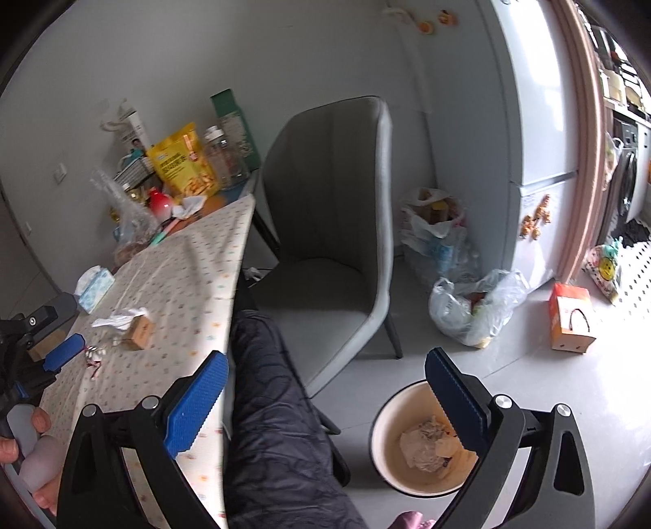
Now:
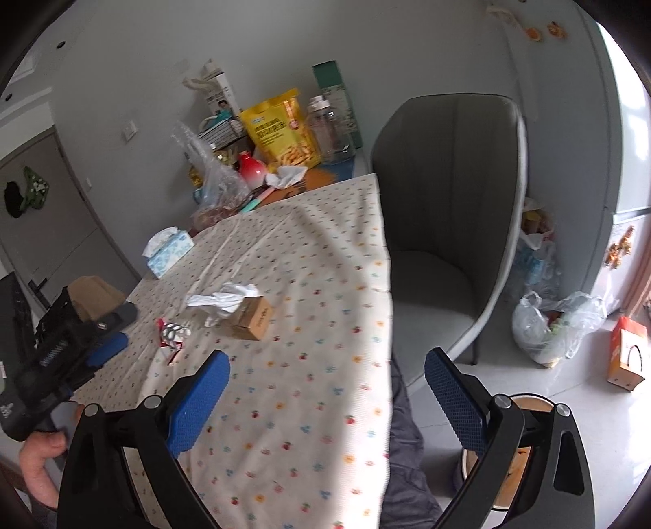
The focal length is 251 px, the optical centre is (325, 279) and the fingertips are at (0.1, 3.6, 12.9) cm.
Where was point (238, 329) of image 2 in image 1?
[128, 342]
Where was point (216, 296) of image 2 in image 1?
[113, 318]
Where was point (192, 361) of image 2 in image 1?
[105, 373]
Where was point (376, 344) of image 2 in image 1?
[209, 341]
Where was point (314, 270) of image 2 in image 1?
[183, 289]
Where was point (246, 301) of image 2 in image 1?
[134, 319]
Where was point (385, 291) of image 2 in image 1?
[228, 298]
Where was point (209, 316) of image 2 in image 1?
[115, 336]
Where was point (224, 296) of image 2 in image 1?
[119, 318]
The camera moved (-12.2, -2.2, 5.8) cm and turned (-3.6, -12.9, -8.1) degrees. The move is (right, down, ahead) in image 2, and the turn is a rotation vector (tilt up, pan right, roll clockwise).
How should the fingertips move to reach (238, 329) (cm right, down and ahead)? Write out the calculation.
In image 1: (128, 342)
Lens distortion: too large to triangulate
Estimated depth ≈ 26.3 cm
Right of the camera ≈ -9.7 cm
Down from the camera ≈ 5.6 cm
From the fingertips = (right, down, depth) − fingertips = (-9.7, 5.6, 26.3) − (0.1, 3.6, 12.9) = (-9.8, 2.0, 13.4) cm
Between the fingers? no
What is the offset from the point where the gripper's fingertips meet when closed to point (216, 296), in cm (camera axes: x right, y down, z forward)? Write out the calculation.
In image 1: (113, 318)
Lens distortion: too large to triangulate
Estimated depth ≈ 27.3 cm
Right of the camera ≈ -12.7 cm
Down from the camera ≈ 2.0 cm
From the fingertips = (right, down, depth) − fingertips = (-12.7, 2.0, 27.3) − (0.1, 3.6, 12.9) = (-12.8, -1.6, 14.4) cm
Between the fingers? no
